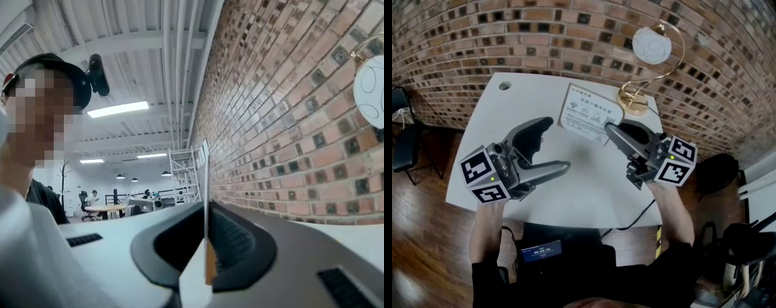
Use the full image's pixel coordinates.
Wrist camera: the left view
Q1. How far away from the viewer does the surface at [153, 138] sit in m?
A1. Around 4.18m.

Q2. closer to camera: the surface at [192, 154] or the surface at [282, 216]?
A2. the surface at [282, 216]

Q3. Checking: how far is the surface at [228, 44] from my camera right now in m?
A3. About 0.66m.

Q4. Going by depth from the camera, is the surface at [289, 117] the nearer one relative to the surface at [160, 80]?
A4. Yes.

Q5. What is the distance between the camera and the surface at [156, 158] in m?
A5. Around 5.19m.

